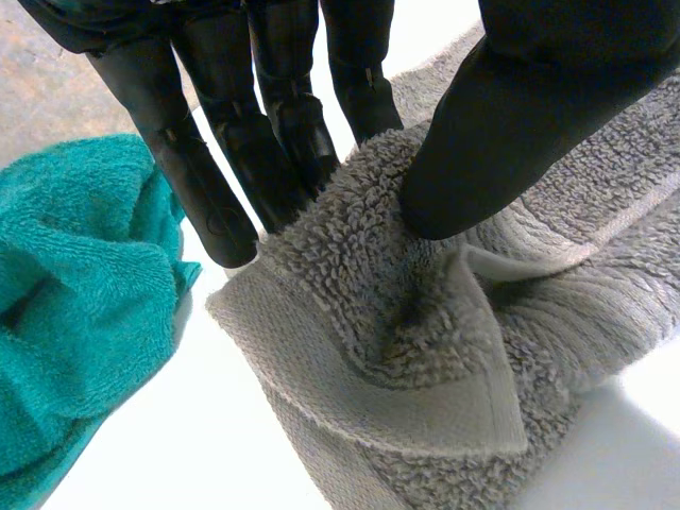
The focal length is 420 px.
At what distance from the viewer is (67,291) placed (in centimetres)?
23.5

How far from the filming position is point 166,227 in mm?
310

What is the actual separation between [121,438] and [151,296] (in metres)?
0.073

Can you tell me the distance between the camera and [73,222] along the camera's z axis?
8.88 inches

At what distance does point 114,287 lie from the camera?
8.56 inches

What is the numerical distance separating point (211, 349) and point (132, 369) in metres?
0.046

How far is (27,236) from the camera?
0.198 meters

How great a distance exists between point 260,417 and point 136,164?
211 mm

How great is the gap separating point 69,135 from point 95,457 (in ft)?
1.661

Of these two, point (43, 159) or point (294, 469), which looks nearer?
point (294, 469)

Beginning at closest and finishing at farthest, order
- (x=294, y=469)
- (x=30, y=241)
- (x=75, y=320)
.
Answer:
(x=294, y=469)
(x=30, y=241)
(x=75, y=320)

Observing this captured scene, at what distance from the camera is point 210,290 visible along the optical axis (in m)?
0.259

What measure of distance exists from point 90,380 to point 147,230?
109 mm

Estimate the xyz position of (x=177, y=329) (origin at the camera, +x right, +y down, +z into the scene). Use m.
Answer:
(-0.096, 0.042, 0.245)

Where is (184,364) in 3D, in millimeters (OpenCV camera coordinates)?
(-84, 57, 223)

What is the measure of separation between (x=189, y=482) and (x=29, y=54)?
1.903 feet

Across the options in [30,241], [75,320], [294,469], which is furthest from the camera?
[75,320]

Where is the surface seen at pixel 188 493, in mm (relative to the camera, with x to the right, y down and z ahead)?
(-62, 95, 167)

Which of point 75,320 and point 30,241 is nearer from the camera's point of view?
point 30,241

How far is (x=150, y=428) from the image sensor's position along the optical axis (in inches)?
8.04

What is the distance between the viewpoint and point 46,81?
52.8 centimetres

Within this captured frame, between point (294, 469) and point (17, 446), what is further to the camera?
point (17, 446)

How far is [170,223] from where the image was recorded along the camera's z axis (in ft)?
1.035
